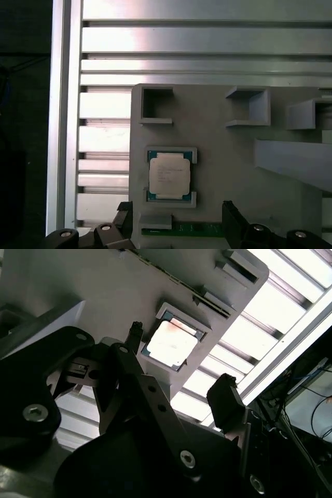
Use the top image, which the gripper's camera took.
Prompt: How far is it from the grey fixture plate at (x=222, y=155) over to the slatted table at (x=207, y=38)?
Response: 0.138 meters.

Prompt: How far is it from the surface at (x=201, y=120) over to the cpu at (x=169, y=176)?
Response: 0.072 meters.

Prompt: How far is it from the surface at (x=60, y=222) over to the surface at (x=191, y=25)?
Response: 0.283 meters.

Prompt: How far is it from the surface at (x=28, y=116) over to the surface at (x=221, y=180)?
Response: 1.197 meters.

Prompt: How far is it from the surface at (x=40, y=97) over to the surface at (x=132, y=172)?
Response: 1.102 meters.

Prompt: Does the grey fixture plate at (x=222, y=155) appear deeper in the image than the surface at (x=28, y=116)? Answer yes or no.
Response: No.

